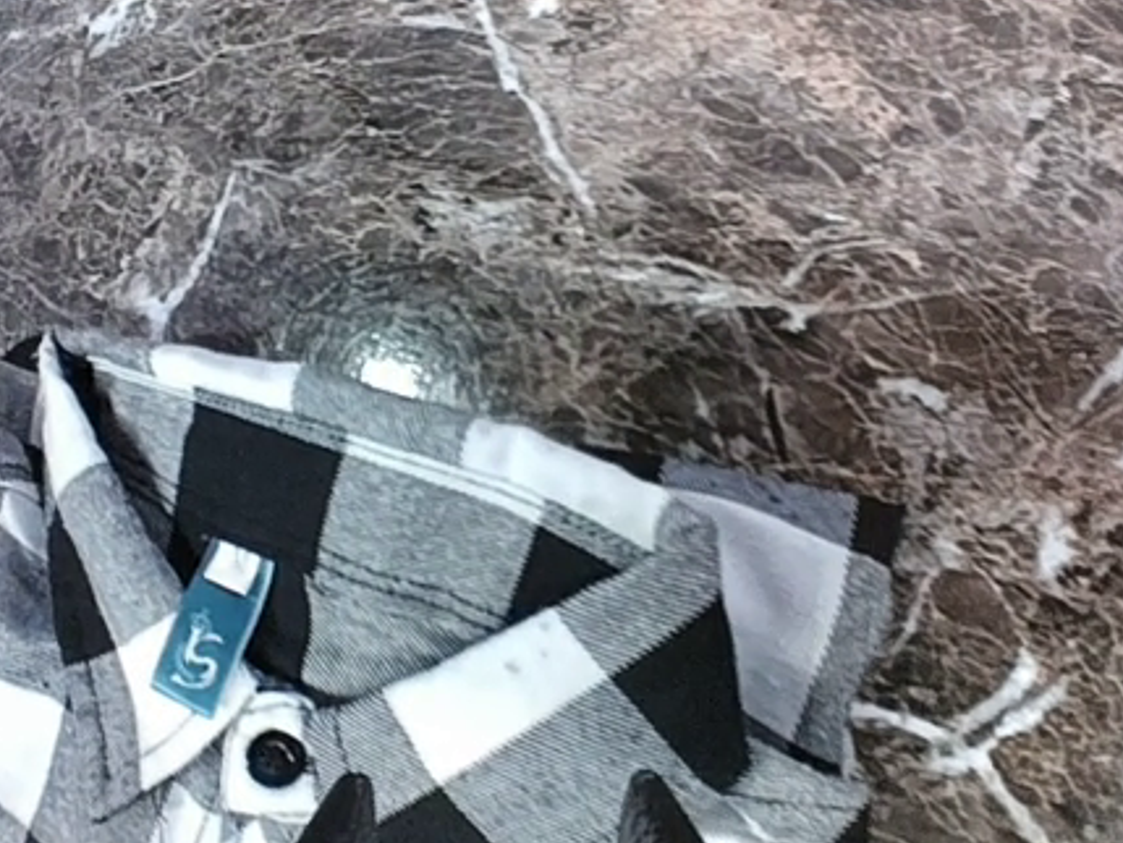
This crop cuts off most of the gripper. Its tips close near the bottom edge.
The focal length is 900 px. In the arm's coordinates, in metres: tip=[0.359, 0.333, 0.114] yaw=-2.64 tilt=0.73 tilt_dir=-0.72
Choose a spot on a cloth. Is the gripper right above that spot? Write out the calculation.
Cloth: pixel (514, 621)
Going straight down, the gripper lands at: (582, 737)
Offset right in the image ~ -0.014 m
Offset up in the image ~ 0.019 m
Image right, in the arm's axes = (cos(yaw), sin(yaw)) = (cos(-2.64), sin(-2.64)) = (-0.877, -0.481)
Image up, in the arm's axes = (-sin(yaw), cos(yaw)) = (0.481, -0.877)
Move = offset right * image right + offset up * image up = -0.014 * (-0.877, -0.481) + 0.019 * (0.481, -0.877) = (0.021, -0.010) m
Goal = tip + move = (0.359, 0.333) + (0.021, -0.010) = (0.380, 0.323) m
Distance to move = sqrt(0.021**2 + (-0.010)**2) = 0.023 m
Lined up (within 0.02 m)? 0.023 >= 0.02, so no
